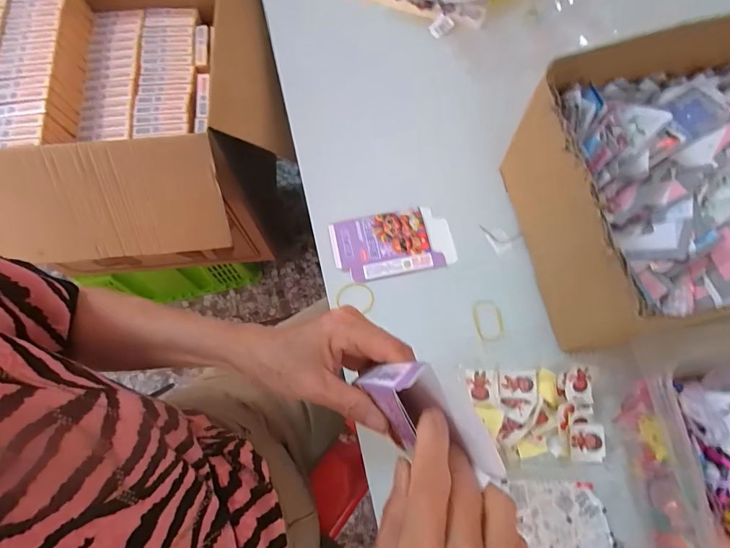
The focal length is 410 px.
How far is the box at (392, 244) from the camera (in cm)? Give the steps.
Edge pixels: (334, 257), (451, 234)
True span ≈ 14.9 cm
Span in the image = √((451 - 334)² + (257 - 234)²) = 119 px
Distance from the camera = focal length × true span / span in the image = 410 × 14.9 / 119 = 51.3 cm
